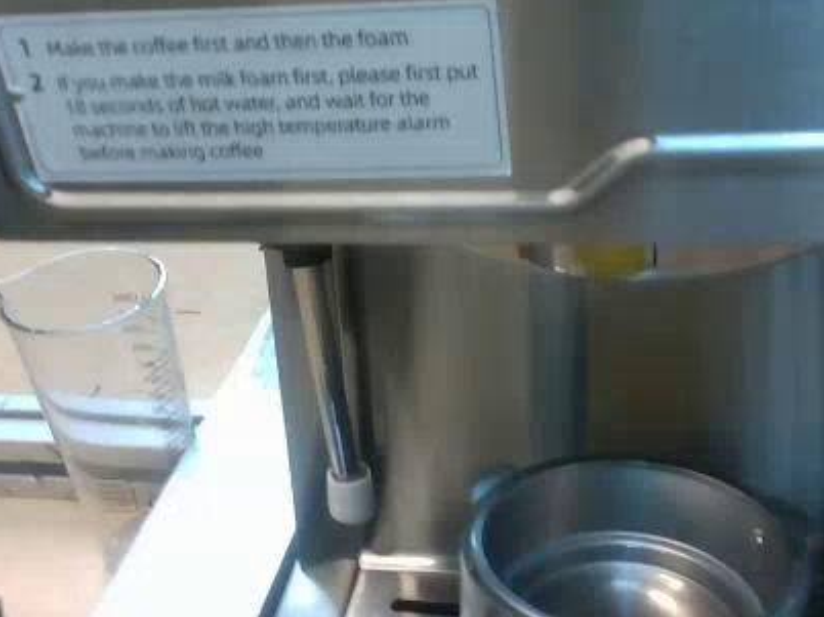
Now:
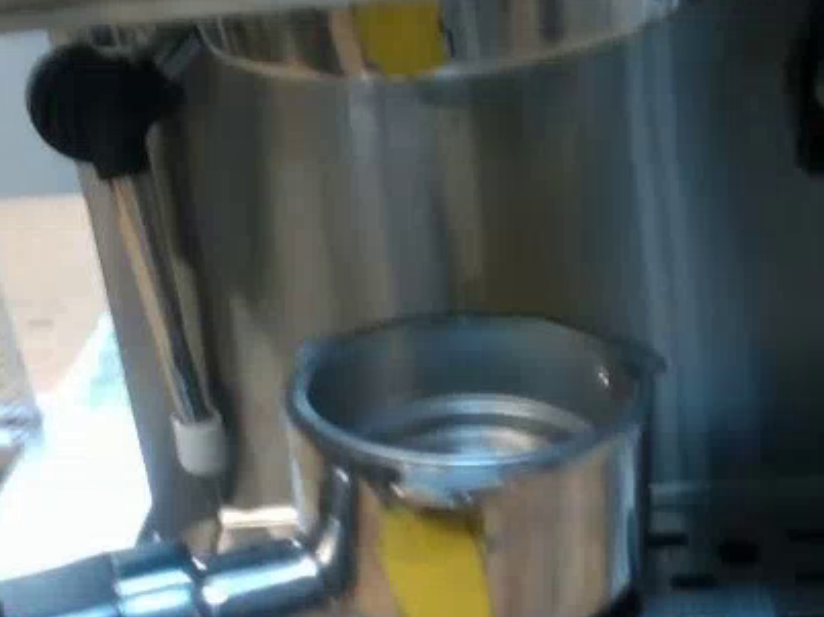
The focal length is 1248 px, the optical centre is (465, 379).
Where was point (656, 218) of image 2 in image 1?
[809, 334]
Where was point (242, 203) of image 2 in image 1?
[412, 289]
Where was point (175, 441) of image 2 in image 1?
[327, 493]
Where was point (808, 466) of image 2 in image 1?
out of view
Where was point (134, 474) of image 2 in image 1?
[278, 500]
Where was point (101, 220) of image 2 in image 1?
[280, 291]
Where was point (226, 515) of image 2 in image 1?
[364, 558]
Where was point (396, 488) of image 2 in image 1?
out of view
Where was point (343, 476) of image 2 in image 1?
out of view
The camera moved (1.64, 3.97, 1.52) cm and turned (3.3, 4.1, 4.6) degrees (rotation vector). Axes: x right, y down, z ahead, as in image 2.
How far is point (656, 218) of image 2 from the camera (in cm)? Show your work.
Same point in image 1: (809, 334)
Lens distortion: small
With the camera's turn undone = (809, 334) rotated by (-3.3, -4.1, -4.6) degrees = (713, 383)
Parallax in y = 383 - 218 = 165 px
Pixels from centre = 383 - 379 = 4 px
Depth = (focal length * move down - pixels from centre * move ahead) / parallax = (1248 * 3.97 - 4 * 1.52) / 165 = (4954.56 - 6.08) / 165 = 4948.48 / 165 = 30.0 cm
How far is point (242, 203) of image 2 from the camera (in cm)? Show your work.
Same point in image 1: (412, 289)
Lens distortion: small
With the camera's turn undone = (412, 289) rotated by (-3.3, -4.1, -4.6) degrees = (318, 369)
Parallax in y = 369 - 203 = 166 px
Pixels from centre = 369 - 379 = -10 px
Depth = (focal length * move down - pixels from centre * move ahead) / parallax = (1248 * 3.97 - (-10) * 1.52) / 166 = (4954.56 - (-15.2)) / 166 = 4969.76 / 166 = 29.9 cm
